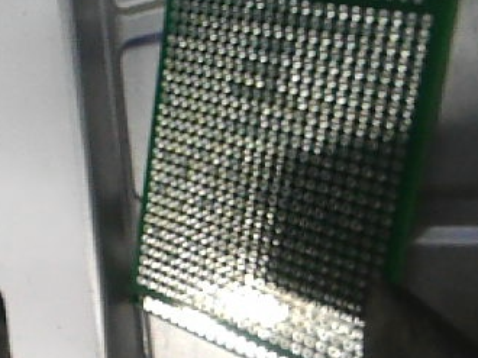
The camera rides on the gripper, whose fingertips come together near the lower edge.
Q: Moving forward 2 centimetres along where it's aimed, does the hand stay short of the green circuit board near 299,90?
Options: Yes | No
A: Yes
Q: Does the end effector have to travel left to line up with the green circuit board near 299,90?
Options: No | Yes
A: No
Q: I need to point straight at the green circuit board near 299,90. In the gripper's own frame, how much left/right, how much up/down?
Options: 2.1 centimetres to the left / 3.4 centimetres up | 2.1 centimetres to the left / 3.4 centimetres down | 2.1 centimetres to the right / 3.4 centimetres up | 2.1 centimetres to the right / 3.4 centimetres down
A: 2.1 centimetres to the right / 3.4 centimetres up
